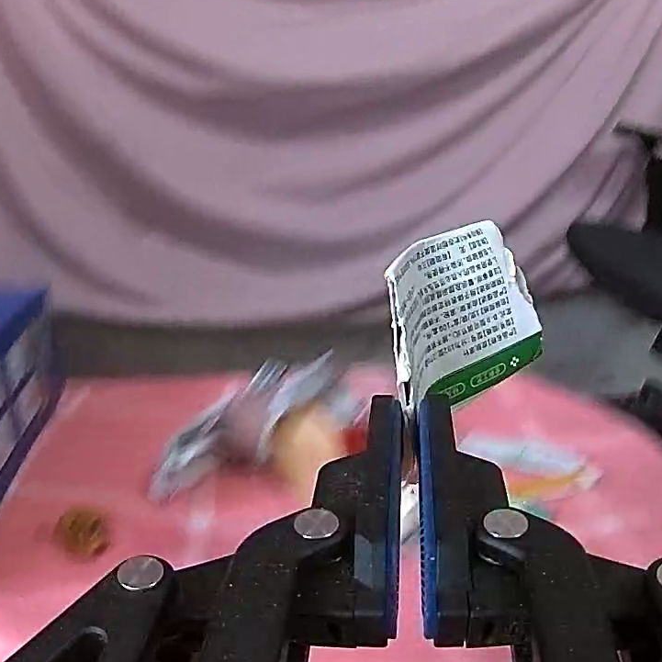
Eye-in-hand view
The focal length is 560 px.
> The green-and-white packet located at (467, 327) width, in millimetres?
34
